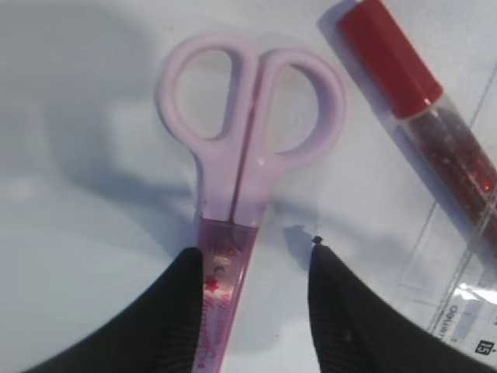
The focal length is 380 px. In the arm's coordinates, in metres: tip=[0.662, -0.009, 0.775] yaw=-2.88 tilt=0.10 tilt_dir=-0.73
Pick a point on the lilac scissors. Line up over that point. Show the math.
Lilac scissors: pixel (248, 116)
Going straight down, the gripper lands at: (257, 263)
Gap right in the picture ≈ -0.004 m
Gap up in the picture ≈ 0.049 m
Picture right, in the arm's axes = (cos(yaw), sin(yaw)) = (cos(-2.88), sin(-2.88)) = (-0.966, -0.259)
Picture up, in the arm's axes = (-sin(yaw), cos(yaw)) = (0.259, -0.966)
Move = gap right × picture right + gap up × picture up = -0.004 × (-0.966, -0.259) + 0.049 × (0.259, -0.966) = (0.017, -0.046) m
Target = tip + move = (0.662, -0.009) + (0.017, -0.046) = (0.679, -0.055) m
Distance to move = √(0.017² + (-0.046)²) = 0.049 m
Lined up already (within 0.02 m)? 0.049 ≥ 0.02, so no
